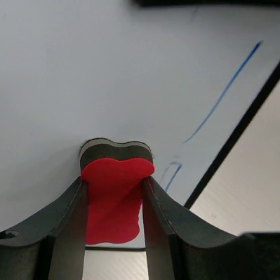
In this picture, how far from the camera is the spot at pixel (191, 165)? 16.4 cm.
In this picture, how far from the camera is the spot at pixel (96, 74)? 11.5 cm.
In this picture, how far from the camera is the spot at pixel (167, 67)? 11.8 cm.
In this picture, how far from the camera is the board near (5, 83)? 10.9 cm.
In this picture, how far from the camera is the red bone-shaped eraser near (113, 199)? 15.0 cm.
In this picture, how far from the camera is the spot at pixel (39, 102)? 11.8 cm.
